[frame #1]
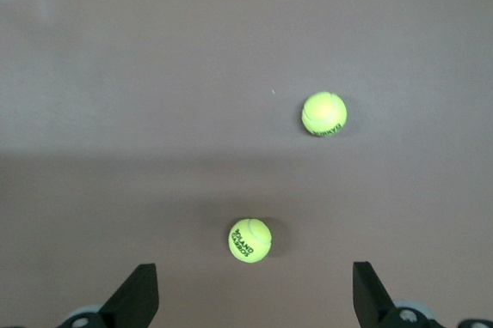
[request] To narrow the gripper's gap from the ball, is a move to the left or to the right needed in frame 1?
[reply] right
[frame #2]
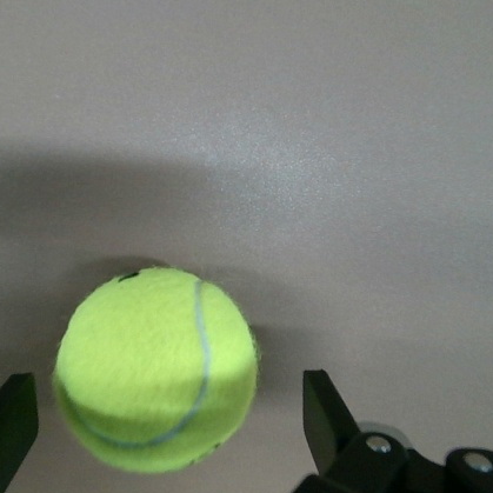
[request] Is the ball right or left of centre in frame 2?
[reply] left
